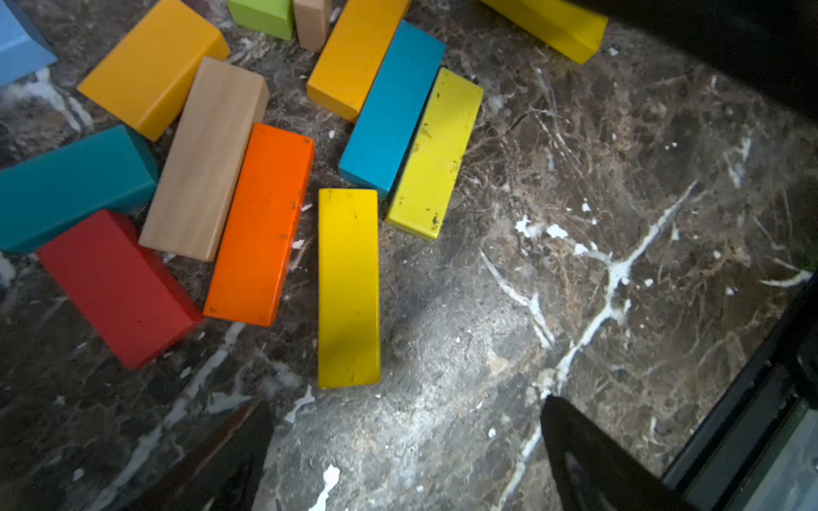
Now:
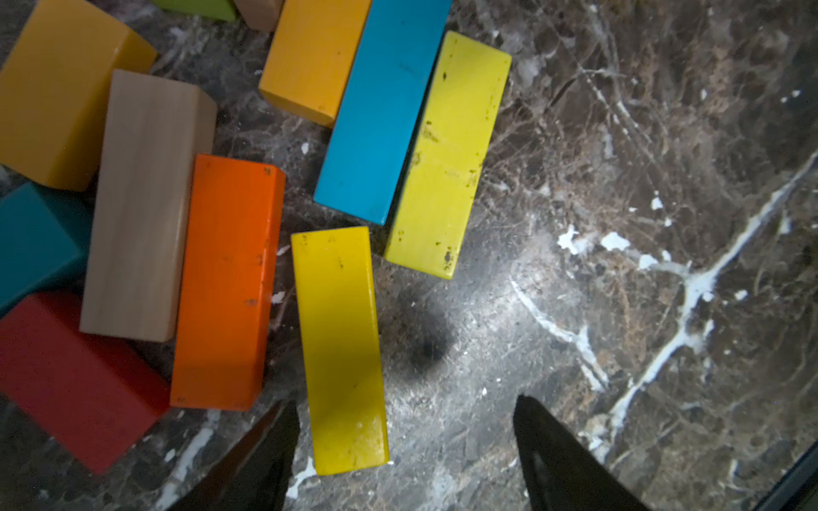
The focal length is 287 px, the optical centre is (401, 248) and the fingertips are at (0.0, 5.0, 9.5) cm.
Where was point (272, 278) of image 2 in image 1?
[297, 226]
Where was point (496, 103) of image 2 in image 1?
[472, 118]
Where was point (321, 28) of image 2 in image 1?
[355, 52]
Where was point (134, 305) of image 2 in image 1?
[188, 228]
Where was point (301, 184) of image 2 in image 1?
[326, 160]
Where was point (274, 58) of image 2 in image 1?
[320, 66]
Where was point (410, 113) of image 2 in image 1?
[413, 116]
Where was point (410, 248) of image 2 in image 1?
[407, 211]
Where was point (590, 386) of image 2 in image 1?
[541, 344]
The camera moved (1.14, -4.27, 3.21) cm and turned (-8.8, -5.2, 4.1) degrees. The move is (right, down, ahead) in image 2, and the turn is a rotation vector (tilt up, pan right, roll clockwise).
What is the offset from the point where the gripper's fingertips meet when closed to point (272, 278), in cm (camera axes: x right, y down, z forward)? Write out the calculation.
Same point in image 1: (297, 226)
Lens distortion: small
Corrected for the turn = (297, 226) rotated by (8.8, 5.2, -4.1) degrees = (321, 189)
Disparity in y = 189 − 278 = -89 px
Pixels from centre = 189 − 248 = -59 px
Depth = (focal length × move down − pixels from centre × move ahead) ÷ disparity = (287 × (-4.27) − (-59) × 3.21) ÷ (-89) = (-1225.49 − (-189.39)) ÷ (-89) = -1036.1 ÷ (-89) = 11.6 cm
Right of the camera = (x − centre x) × depth ÷ focal length = (272 − 401) × 11.6 ÷ 287 = -5.2 cm
Down from the camera = (y − centre y) × depth ÷ focal length = (278 − 248) × 11.6 ÷ 287 = 1.2 cm
From the fingertips = (right, down, depth) − fingertips = (-5.2, 1.2, 11.6) − (0.0, 5.0, 9.5) = (-5.2, -3.8, 2.1) cm
Is that point where the fingertips would close? no
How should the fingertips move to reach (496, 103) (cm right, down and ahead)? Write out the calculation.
Same point in image 1: (472, 118)
Lens distortion: small
Corrected for the turn = (472, 118) rotated by (8.8, 5.2, -4.1) degrees = (496, 49)
Disparity in y = 49 − 103 = -54 px
Pixels from centre = 49 − 248 = -199 px
Depth = (focal length × move down − pixels from centre × move ahead) ÷ disparity = (287 × (-4.27) − (-199) × 3.21) ÷ (-54) = (-1225.49 − (-638.79)) ÷ (-54) = -586.7 ÷ (-54) = 10.9 cm
Right of the camera ≈ 3.6 cm
Down from the camera ≈ -5.2 cm
From the fingertips = (right, down, depth) − fingertips = (3.6, -5.2, 10.9) − (0.0, 5.0, 9.5) = (3.6, -10.2, 1.4) cm
Is that point where the fingertips would close? no
